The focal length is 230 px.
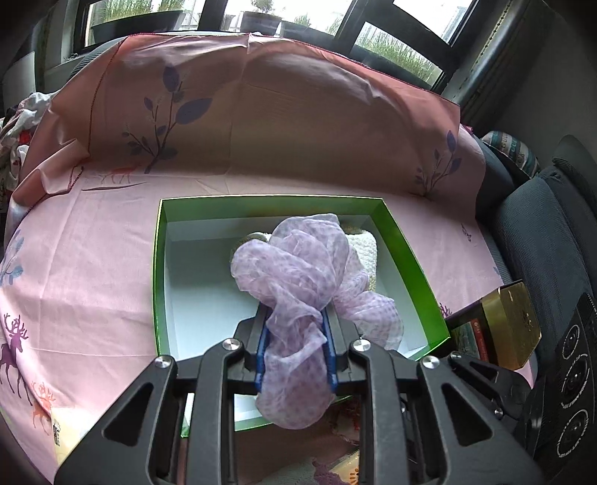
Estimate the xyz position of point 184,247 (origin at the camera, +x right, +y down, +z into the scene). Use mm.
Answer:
(-131, 4, 239)

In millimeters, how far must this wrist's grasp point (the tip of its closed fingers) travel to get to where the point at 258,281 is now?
39

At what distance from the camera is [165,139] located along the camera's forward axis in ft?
1.030

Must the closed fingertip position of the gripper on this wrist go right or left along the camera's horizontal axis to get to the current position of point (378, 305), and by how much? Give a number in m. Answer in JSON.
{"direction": "right", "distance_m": 0.049}

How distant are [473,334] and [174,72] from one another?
531mm

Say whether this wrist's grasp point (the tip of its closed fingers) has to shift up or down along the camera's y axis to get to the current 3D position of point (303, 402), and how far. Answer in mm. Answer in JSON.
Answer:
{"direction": "down", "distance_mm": 40}

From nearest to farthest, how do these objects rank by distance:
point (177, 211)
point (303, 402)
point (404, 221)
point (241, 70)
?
point (303, 402) < point (177, 211) < point (241, 70) < point (404, 221)

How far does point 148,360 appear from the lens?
16.2cm

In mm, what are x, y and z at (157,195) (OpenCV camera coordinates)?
(-195, -67, 265)

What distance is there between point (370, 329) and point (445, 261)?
35.9 cm

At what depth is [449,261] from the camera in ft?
1.277

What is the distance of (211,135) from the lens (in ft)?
1.082

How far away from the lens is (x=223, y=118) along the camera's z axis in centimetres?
31.6

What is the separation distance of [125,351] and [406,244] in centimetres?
33.3

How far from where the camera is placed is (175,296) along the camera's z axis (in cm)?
20.5

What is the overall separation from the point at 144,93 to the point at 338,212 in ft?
1.186

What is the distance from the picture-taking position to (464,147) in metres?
0.445

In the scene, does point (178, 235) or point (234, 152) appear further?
point (234, 152)

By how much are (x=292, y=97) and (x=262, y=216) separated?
0.228 metres

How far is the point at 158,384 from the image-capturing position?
0.171ft

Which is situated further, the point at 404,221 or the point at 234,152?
the point at 404,221

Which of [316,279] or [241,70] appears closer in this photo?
[316,279]

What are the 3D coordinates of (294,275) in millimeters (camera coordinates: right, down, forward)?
(-2, 14, 102)

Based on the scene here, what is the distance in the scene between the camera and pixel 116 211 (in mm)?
228

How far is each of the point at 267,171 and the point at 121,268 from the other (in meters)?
0.268

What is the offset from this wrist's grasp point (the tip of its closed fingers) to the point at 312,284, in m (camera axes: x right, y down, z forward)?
(0.006, -0.017, -0.028)

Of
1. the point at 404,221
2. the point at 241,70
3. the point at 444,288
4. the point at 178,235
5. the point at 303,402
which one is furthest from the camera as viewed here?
the point at 404,221
